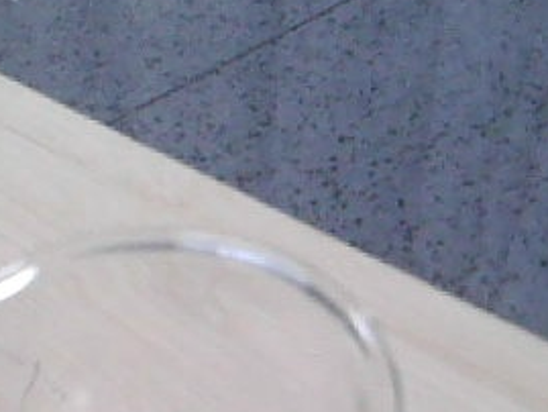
Operator: The surface at (249, 272): less than 200 mm from camera? Yes or no?
Robot: Yes.
Operator: Tell me by how much the surface at (70, 70) is farther from the camera than the surface at (271, 268). [mm]
Robot: 144
Operator: Could you estimate how far the surface at (416, 286) is from the camera, in mm?
Robot: 195
Operator: closer one? the surface at (298, 292) / the surface at (102, 331)
Robot: surface at (102, 331)
Operator: Report the depth value at the surface at (318, 151). [mm]
Robot: 274
